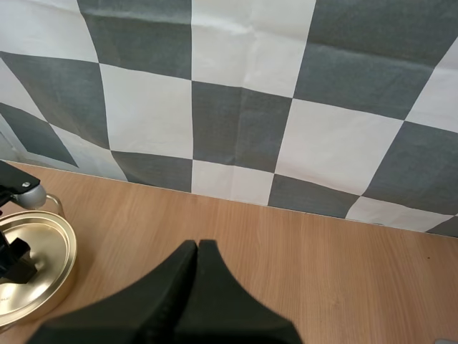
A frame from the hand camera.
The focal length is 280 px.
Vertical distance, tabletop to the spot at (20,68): 8 inches
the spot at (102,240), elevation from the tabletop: 0 inches
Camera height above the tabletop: 18 inches
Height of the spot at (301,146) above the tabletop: 6 inches
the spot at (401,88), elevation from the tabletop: 11 inches
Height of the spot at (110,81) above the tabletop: 8 inches
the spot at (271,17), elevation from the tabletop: 13 inches
